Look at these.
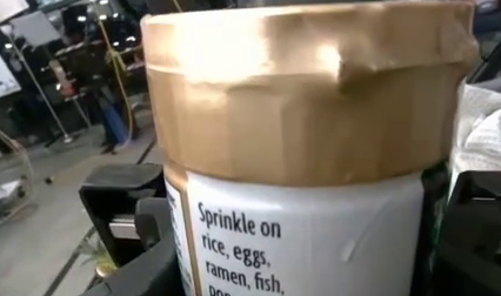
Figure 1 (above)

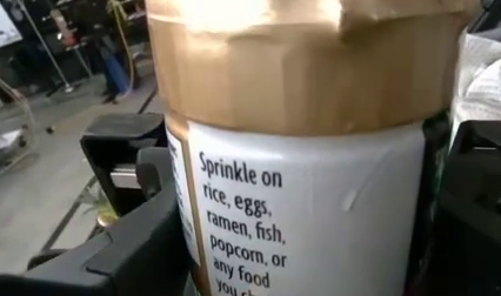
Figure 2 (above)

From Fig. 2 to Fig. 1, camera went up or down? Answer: up
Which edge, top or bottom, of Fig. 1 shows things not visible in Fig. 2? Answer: top
